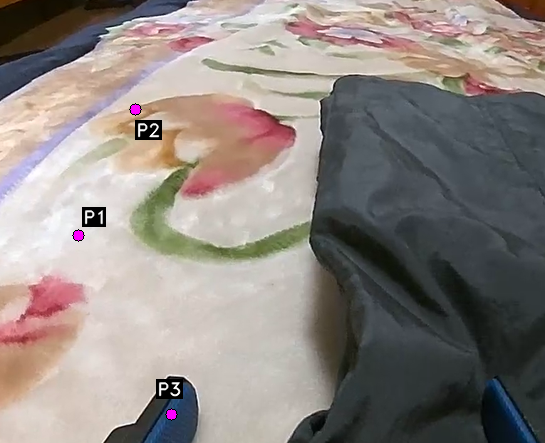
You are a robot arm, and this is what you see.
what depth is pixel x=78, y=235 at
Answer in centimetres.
18.1
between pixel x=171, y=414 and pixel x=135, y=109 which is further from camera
pixel x=135, y=109
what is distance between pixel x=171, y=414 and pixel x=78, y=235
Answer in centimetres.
11.5
